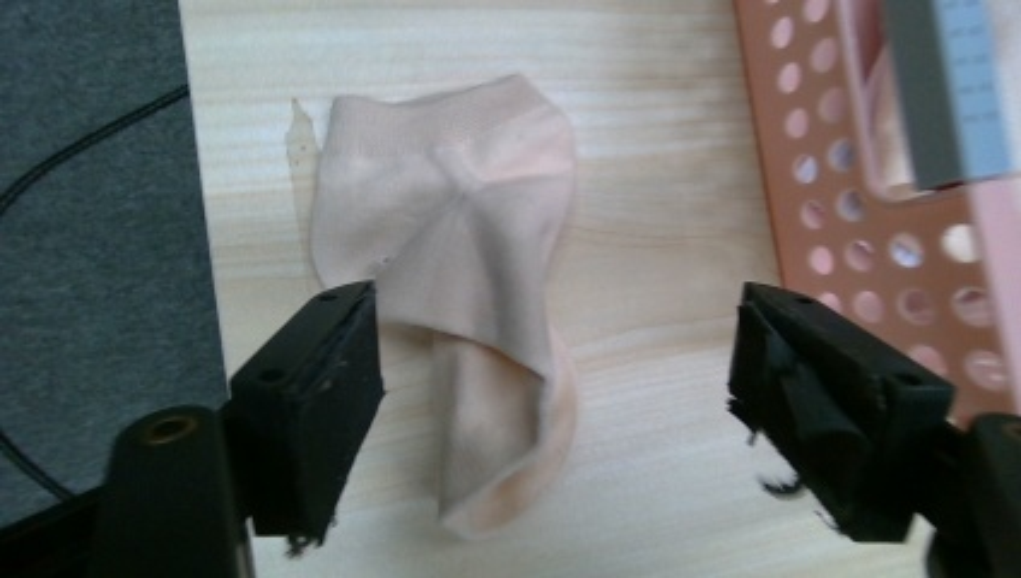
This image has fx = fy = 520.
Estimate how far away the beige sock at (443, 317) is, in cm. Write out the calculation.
Actual size ~ 13.5 cm
Opposite edges: (443, 95), (443, 523)
Size in the image = 523 - 95 = 428 px
Distance = focal length * actual size / size in the image = 520 * 13.5 / 428 = 16.4 cm
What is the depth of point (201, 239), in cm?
72.7
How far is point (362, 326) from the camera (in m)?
0.089
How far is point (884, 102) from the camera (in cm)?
14.1
